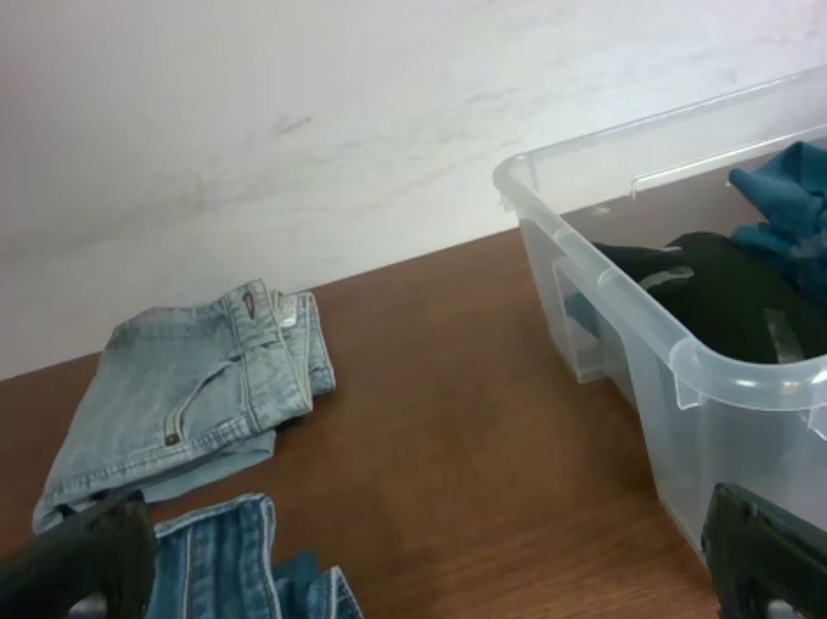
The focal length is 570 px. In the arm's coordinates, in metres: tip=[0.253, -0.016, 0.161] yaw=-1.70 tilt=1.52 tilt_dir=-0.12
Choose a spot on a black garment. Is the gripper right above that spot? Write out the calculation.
Black garment: at (729, 298)
Spot straight below the gripper: below the image
Offset right in the image ≈ 0.137 m
Offset up in the image ≈ 0.197 m
Image right, in the arm's axes = (cos(yaw), sin(yaw)) = (cos(-1.70), sin(-1.70)) = (-0.129, -0.992)
Image up, in the arm's axes = (-sin(yaw), cos(yaw)) = (0.992, -0.129)
Move = offset right · image right + offset up · image up = 0.137 · (-0.129, -0.992) + 0.197 · (0.992, -0.129) = (0.178, -0.161) m
Target = tip + move = (0.253, -0.016) + (0.178, -0.161) = (0.431, -0.177) m
Distance to move = √(0.178² + (-0.161)²) = 0.240 m
Lined up (within 0.02 m)? 0.240 ≥ 0.02, so no
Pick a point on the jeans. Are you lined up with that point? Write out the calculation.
Jeans: at (215, 368)
Spot straight below the gripper: below the image
Offset right in the image ≈ -0.223 m
Offset up in the image ≈ 0.324 m
Image right, in the arm's axes = (cos(yaw), sin(yaw)) = (cos(-1.70), sin(-1.70)) = (-0.129, -0.992)
Image up, in the arm's axes = (-sin(yaw), cos(yaw)) = (0.992, -0.129)
Move = offset right · image right + offset up · image up = -0.223 · (-0.129, -0.992) + 0.324 · (0.992, -0.129) = (0.350, 0.179) m
Target = tip + move = (0.253, -0.016) + (0.350, 0.179) = (0.603, 0.163) m
Distance to move = √(0.350² + 0.179²) = 0.393 m
Lined up (within 0.02 m)? 0.393 ≥ 0.02, so no
